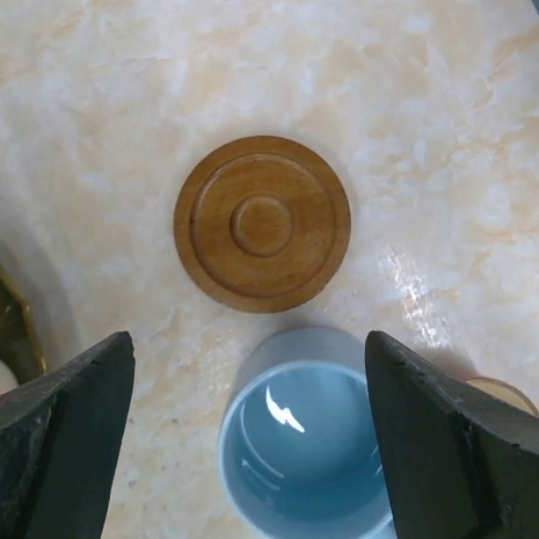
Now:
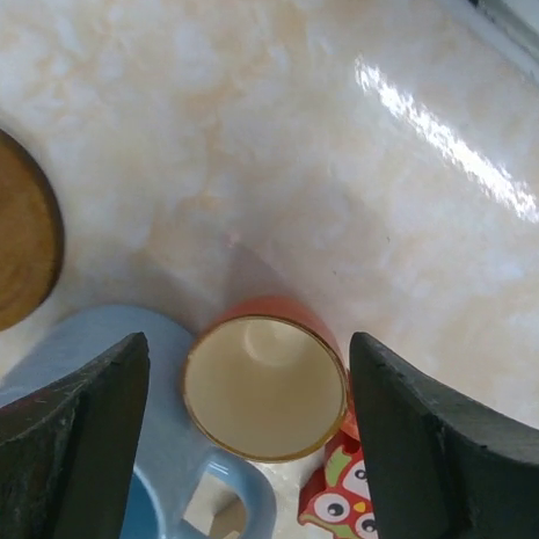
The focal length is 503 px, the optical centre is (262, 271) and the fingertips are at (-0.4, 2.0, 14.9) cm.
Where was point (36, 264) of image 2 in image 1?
[313, 279]
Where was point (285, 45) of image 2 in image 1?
out of view
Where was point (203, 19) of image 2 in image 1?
[512, 188]
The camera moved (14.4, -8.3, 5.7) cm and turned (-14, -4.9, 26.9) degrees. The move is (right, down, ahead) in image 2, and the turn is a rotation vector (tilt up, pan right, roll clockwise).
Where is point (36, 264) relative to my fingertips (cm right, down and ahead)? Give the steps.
In image 1: (313, 279)
Lens distortion: small
Corrected for the turn = (313, 279) rotated by (14, 4.9, -26.9) degrees = (327, 122)
Shift in x = 327 - 36 = 291 px
Pixels from centre = 327 - 262 = 65 px
Depth = (focal length * move right - pixels from centre * move ahead) / shift = (503 * 14.4 - 65 * 5.7) / 291 = (7243.2 - 370.5) / 291 = 6872.7 / 291 = 23.6 cm
Right of the camera = (x - centre x) * depth / focal length = (36 - 262) * 23.6 / 503 = -10.6 cm
Down from the camera = (y - centre y) * depth / focal length = (264 - 271) * 23.6 / 503 = -0.3 cm
From the fingertips = (right, down, depth) - fingertips = (-10.6, -0.3, 23.6) - (-0.4, 2.0, 14.9) = (-10.2, -2.3, 8.7) cm
Would the fingertips close on that exact spot? no
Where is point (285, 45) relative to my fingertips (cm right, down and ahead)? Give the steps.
In image 1: out of view, so can't triangulate
Depth by eye: about 20.4 cm
Right of the camera = (x - centre x) * depth / focal length = (285 - 262) * 20.4 / 503 = 0.9 cm
Down from the camera = (y - centre y) * depth / focal length = (45 - 271) * 20.4 / 503 = -9.2 cm
From the fingertips = (right, down, depth) - fingertips = (0.9, -9.2, 20.4) - (-0.4, 2.0, 14.9) = (1.3, -11.2, 5.5) cm
Would the fingertips close on that exact spot? no
